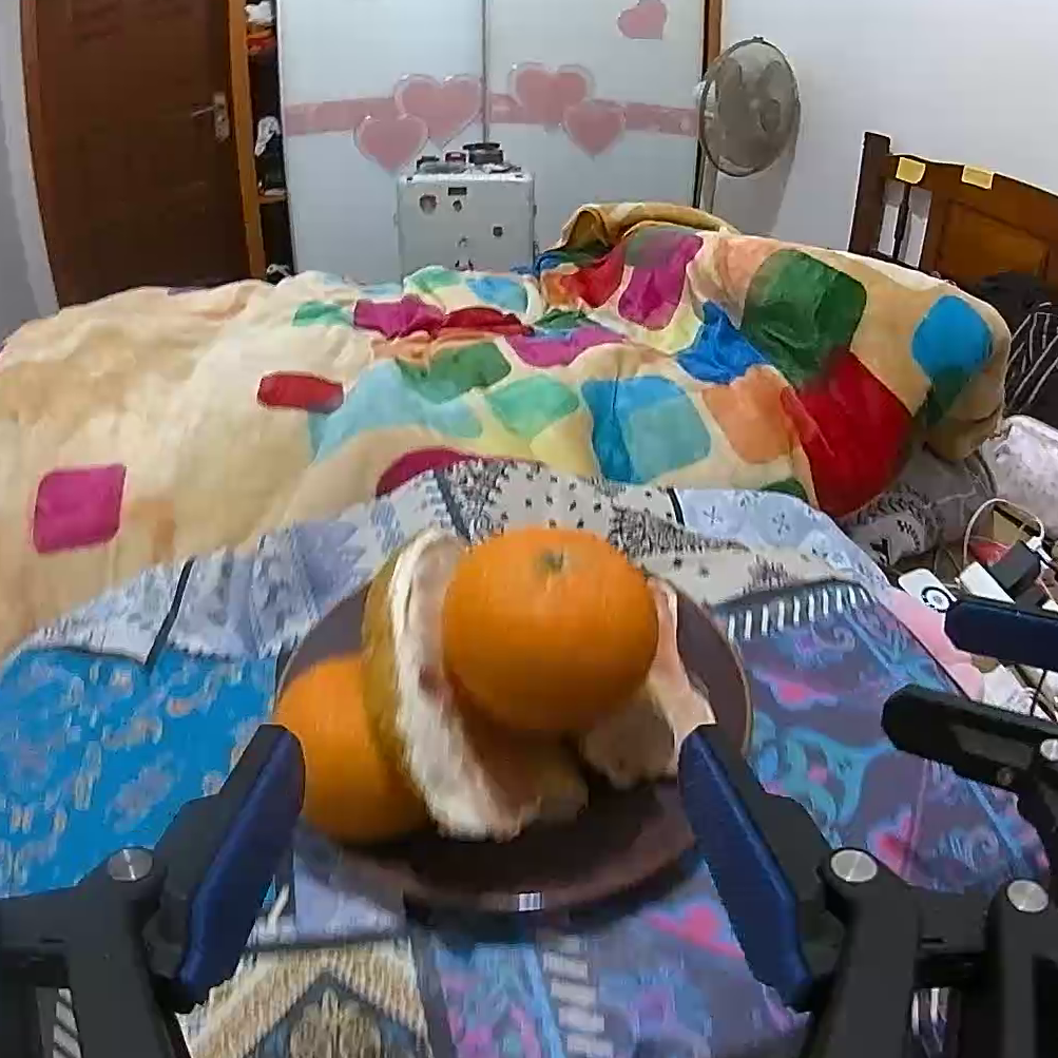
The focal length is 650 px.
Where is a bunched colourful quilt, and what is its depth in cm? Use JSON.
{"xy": [598, 384], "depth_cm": 58.8}
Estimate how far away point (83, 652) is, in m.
0.351
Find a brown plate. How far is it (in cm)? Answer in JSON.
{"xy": [598, 869], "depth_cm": 19.6}
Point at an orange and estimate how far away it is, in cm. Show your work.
Position in the image: (551, 621)
Endpoints: (440, 624), (657, 640)
Apparent span = sqrt((657 - 440)^2 + (640 - 624)^2) = 218 px
Real span: about 6.1 cm
Distance = focal length * real span / apparent span = 650 * 6.1 / 218 = 18.2 cm
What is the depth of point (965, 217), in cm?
98.9
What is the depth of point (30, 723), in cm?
25.7
